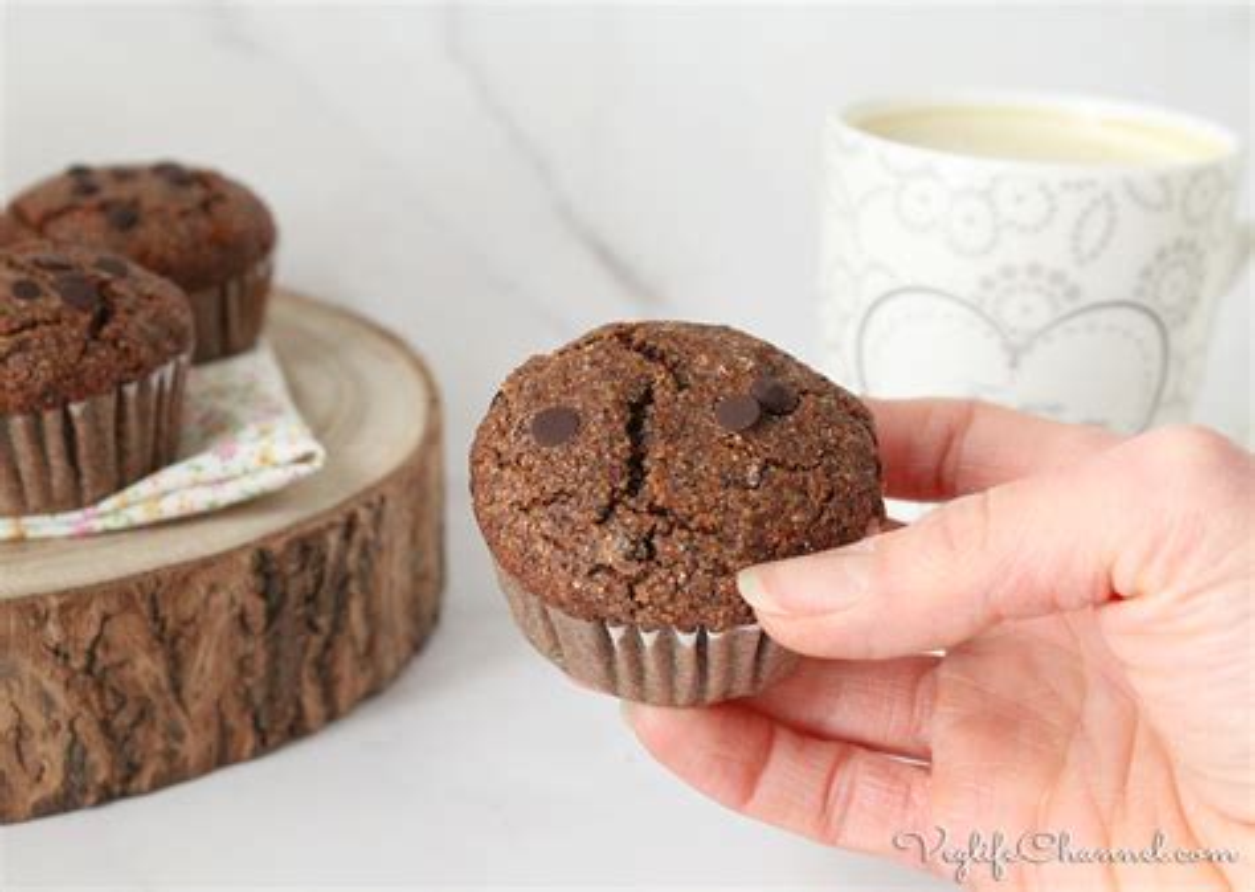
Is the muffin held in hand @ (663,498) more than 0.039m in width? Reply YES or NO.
YES
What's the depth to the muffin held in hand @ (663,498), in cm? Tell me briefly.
From the viewpoint of this photo, the muffin held in hand @ (663,498) is 40.1cm away.
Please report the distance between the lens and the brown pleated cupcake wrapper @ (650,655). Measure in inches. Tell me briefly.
The z-distance from the camera to the brown pleated cupcake wrapper @ (650,655) is 16.2in.
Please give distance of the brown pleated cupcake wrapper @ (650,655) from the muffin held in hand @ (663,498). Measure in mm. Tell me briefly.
Straight-line distance, the brown pleated cupcake wrapper @ (650,655) to the muffin held in hand @ (663,498): 28mm.
